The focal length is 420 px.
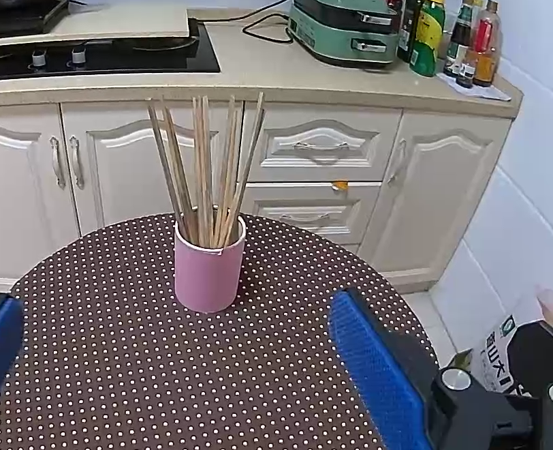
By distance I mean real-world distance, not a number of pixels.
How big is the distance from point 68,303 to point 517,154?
116.1 cm

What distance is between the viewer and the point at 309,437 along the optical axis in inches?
15.60

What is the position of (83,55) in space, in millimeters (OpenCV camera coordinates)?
(-415, -375, 801)

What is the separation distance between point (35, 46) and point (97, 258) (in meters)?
0.60

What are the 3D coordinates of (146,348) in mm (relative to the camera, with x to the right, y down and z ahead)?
(-140, 142, 444)

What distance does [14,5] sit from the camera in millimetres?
765

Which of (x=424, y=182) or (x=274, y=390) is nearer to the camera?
(x=274, y=390)

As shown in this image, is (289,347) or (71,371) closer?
(71,371)

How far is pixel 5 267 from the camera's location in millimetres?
1034

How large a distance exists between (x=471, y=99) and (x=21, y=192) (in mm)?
1172

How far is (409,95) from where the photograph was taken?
934mm

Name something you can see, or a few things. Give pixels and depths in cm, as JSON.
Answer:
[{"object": "kitchen counter", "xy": [242, 67], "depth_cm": 91.9}, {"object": "brown polka-dot cloth", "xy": [174, 442], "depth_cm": 36.7}, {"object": "pink cup", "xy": [210, 268], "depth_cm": 44.8}, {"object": "hob", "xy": [72, 60], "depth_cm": 79.8}, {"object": "green appliance", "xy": [344, 29], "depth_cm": 93.5}]

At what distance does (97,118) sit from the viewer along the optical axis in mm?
804

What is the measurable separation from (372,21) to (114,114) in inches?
25.08

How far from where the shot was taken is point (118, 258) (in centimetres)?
53.7

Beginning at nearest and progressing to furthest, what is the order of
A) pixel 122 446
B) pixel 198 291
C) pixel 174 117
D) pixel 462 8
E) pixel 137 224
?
1. pixel 122 446
2. pixel 198 291
3. pixel 137 224
4. pixel 174 117
5. pixel 462 8

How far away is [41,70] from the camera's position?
0.78 m

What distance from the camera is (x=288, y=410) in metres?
0.42
